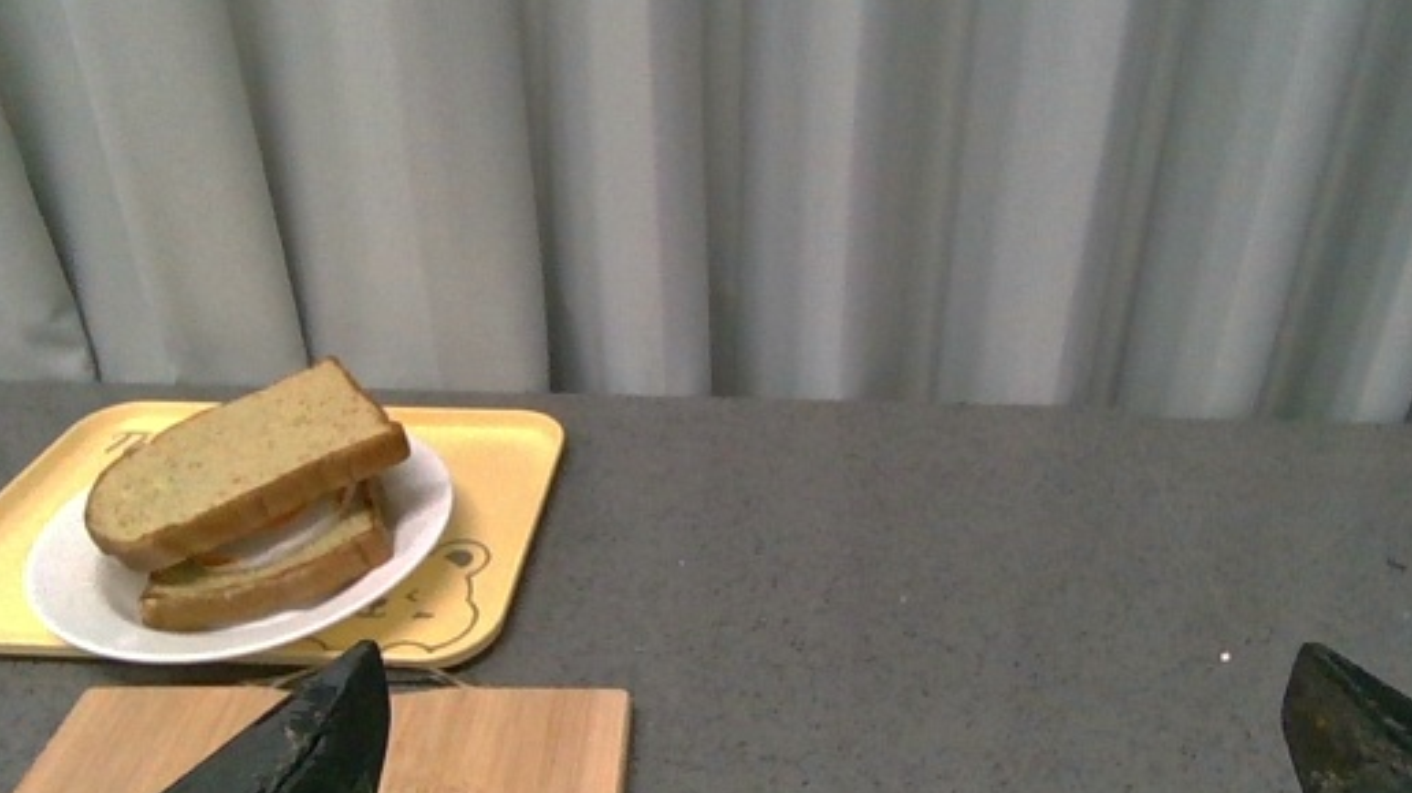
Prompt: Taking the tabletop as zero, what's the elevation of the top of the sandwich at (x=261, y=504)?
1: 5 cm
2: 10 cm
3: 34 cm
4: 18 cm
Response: 2: 10 cm

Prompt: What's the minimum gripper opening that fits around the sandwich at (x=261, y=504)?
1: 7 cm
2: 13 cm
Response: 2: 13 cm

